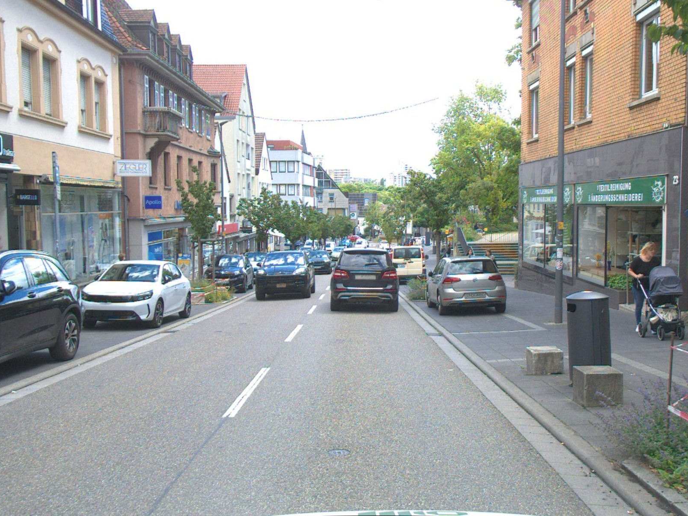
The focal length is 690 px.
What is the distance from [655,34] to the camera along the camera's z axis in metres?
3.76

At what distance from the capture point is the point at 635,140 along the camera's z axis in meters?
15.8

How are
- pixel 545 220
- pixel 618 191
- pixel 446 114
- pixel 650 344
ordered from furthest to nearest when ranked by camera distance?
1. pixel 446 114
2. pixel 545 220
3. pixel 618 191
4. pixel 650 344

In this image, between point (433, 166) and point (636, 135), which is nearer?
point (636, 135)

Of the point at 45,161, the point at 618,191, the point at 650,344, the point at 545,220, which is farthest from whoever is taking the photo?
the point at 545,220

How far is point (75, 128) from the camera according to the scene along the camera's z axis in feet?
75.1

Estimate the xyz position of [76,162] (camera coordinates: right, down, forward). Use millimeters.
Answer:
(-8660, -2954, 22940)

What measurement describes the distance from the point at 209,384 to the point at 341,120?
20275 millimetres

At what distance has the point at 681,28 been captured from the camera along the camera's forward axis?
3694mm

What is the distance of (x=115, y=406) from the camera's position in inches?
299

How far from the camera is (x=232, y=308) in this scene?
22775 millimetres

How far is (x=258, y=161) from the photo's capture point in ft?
239

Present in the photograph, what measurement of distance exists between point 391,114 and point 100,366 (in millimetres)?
18982

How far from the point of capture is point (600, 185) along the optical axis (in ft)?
59.2

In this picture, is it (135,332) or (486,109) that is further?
(486,109)

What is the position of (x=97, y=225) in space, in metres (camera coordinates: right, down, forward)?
(-9.27, -1.15, 26.65)

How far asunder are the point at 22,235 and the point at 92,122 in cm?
555

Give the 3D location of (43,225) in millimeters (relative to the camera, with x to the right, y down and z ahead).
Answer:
(-8679, -896, 20506)

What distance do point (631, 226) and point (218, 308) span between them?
12.9 m

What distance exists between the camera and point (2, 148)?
1785cm

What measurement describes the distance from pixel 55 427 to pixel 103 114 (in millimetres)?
21029

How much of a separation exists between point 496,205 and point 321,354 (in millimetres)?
57222

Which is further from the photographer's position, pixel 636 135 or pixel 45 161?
pixel 45 161
